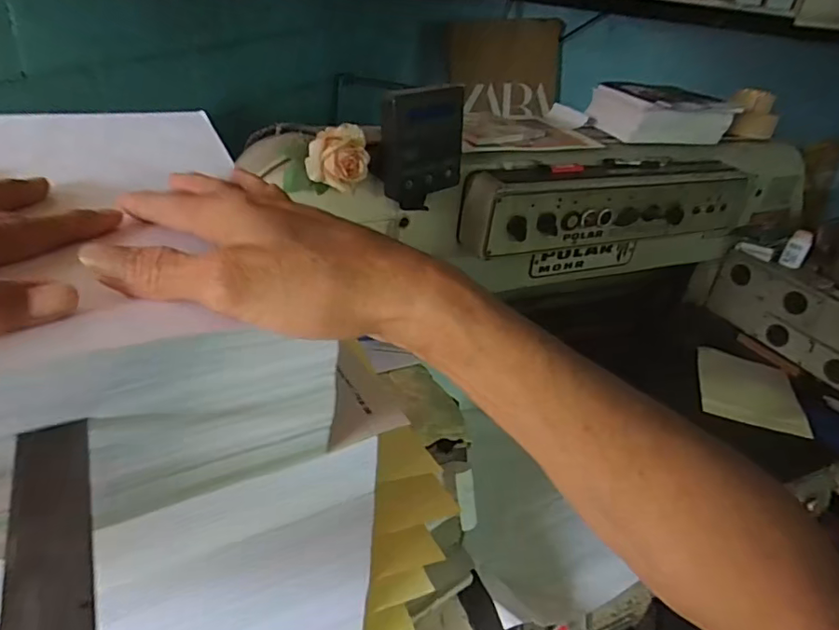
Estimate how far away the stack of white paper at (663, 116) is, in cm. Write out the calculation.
Edge pixels: (586, 108), (732, 123)
Real size ≈ 29.2 cm
Size in pixels = sqrt((732 - 586)^2 + (123 - 108)^2) = 147 px
Focal length ≈ 540 px
Depth = focal length * real size / size in pixels = 540 * 29.2 / 147 = 107.3 cm
